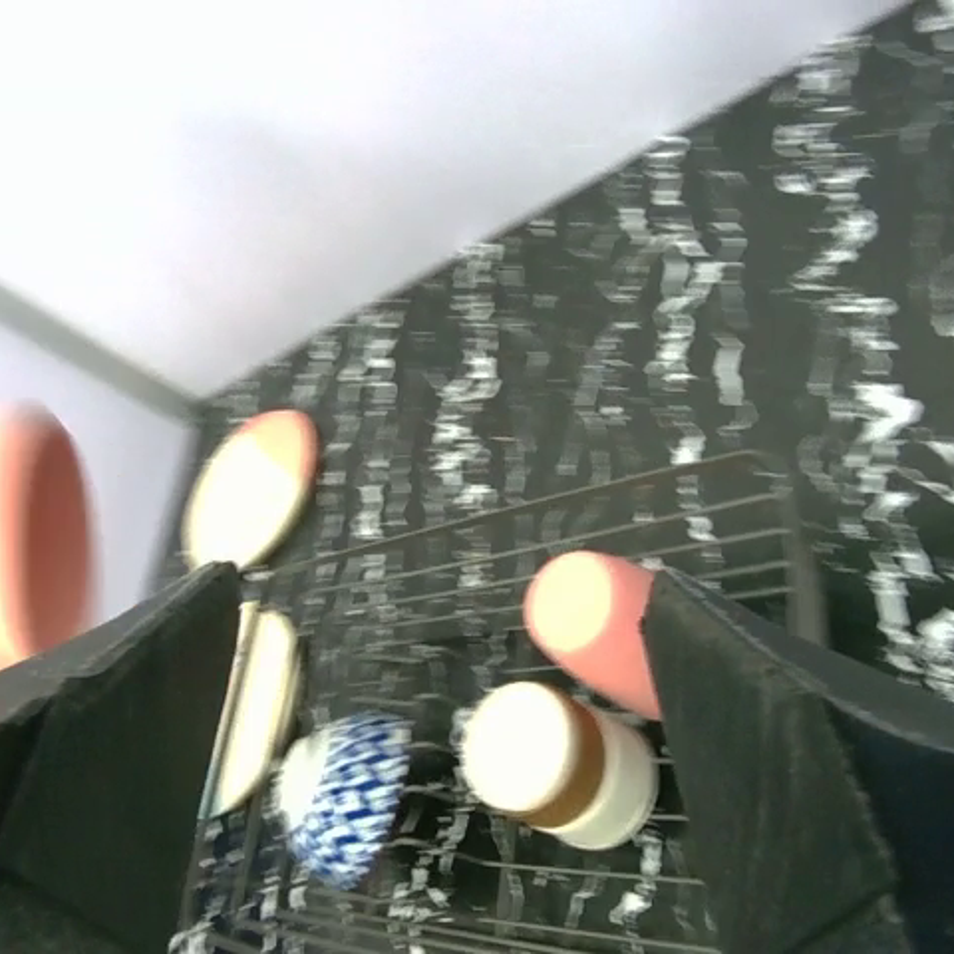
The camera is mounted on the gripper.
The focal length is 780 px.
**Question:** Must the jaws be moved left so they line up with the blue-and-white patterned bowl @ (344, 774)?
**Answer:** Yes

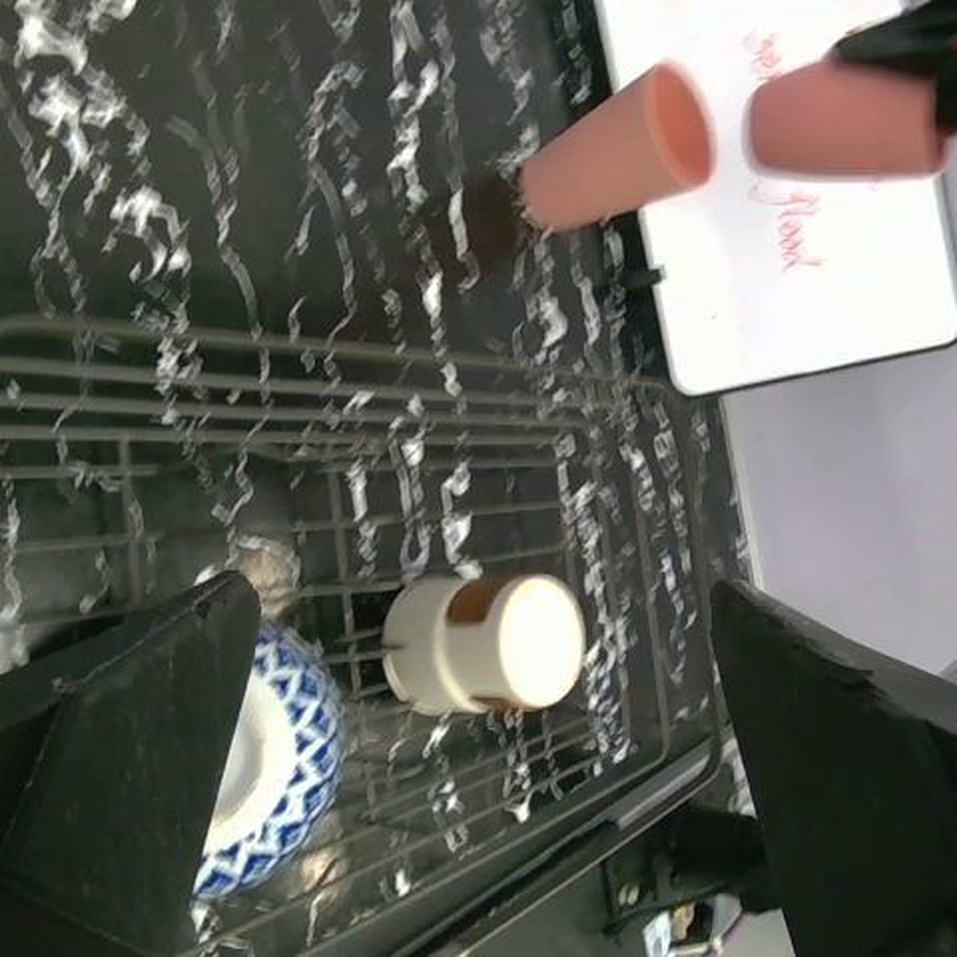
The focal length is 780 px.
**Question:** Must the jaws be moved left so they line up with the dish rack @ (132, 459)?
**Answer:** Yes

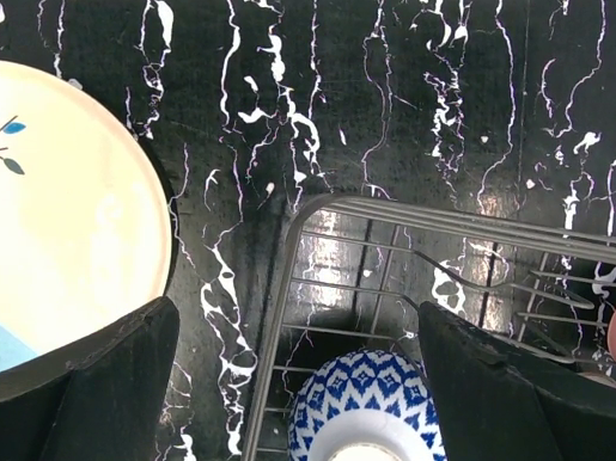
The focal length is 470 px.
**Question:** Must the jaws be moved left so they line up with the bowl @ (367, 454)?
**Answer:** No

